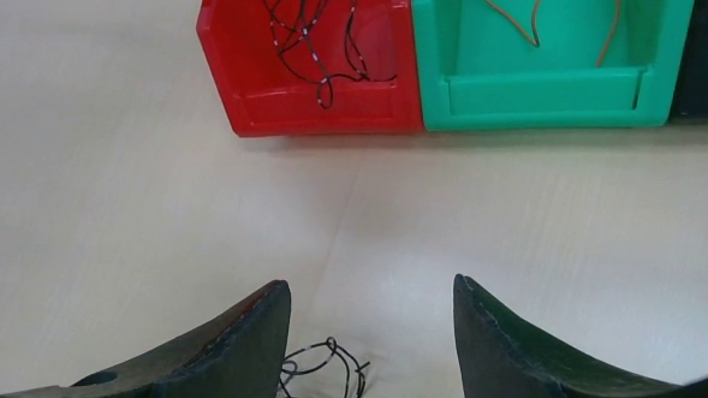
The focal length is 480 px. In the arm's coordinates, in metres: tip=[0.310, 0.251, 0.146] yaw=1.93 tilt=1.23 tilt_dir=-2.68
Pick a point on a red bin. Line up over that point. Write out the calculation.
Red bin: pixel (297, 69)
Spot straight below the gripper: (437, 335)
Error right in the picture ≈ -0.085 m
Error up in the picture ≈ 0.179 m
Picture right, in the arm's axes = (cos(yaw), sin(yaw)) = (cos(1.93), sin(1.93)) = (-0.352, 0.936)
Picture up, in the arm's axes = (-sin(yaw), cos(yaw)) = (-0.936, -0.352)
Move = error right * picture right + error up * picture up = -0.085 * (-0.352, 0.936) + 0.179 * (-0.936, -0.352) = (-0.138, -0.143) m
New position = tip + move = (0.310, 0.251) + (-0.138, -0.143) = (0.172, 0.108) m
Distance to move = sqrt((-0.138)^2 + (-0.143)^2) = 0.199 m
Lined up before the move (within 0.02 m)? 0.199 >= 0.02, so no
